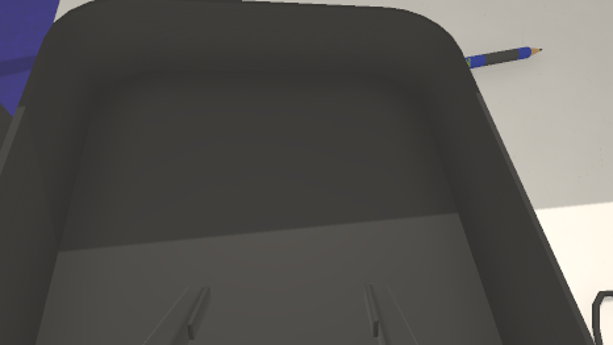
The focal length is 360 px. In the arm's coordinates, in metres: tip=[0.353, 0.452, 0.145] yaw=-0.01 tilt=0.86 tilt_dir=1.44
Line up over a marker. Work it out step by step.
Marker: pixel (500, 57)
Spot straight below the gripper: (275, 341)
Error right in the picture ≈ 0.230 m
Error up in the picture ≈ 0.281 m
Picture right, in the arm's axes = (cos(yaw), sin(yaw)) = (cos(-0.01), sin(-0.01)) = (1.000, -0.010)
Picture up, in the arm's axes = (-sin(yaw), cos(yaw)) = (0.010, 1.000)
Move = error right · picture right + error up · picture up = 0.230 · (1.000, -0.010) + 0.281 · (0.010, 1.000) = (0.233, 0.279) m
Goal = tip + move = (0.353, 0.452) + (0.233, 0.279) = (0.586, 0.731) m
Distance to move = √(0.233² + 0.279²) = 0.363 m
Lined up to begin with (within 0.02 m)? 0.363 ≥ 0.02, so no
